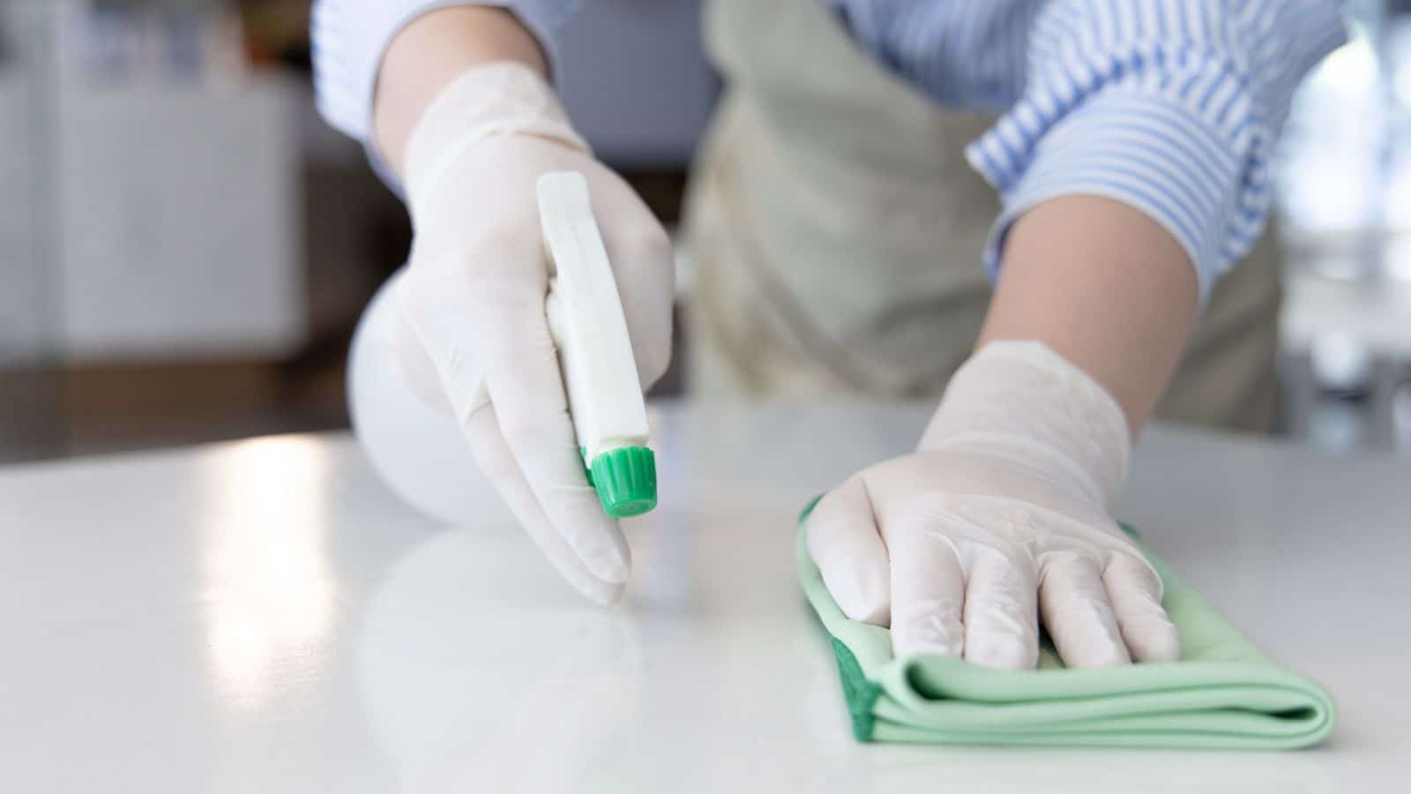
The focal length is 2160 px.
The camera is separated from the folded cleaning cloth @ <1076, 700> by 59.6 cm.
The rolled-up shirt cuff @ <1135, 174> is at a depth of 81.8 cm.
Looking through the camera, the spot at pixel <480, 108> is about 82.5 cm away.
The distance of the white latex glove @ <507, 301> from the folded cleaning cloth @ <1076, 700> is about 24.8 cm.
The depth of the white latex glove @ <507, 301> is 73.4 cm.
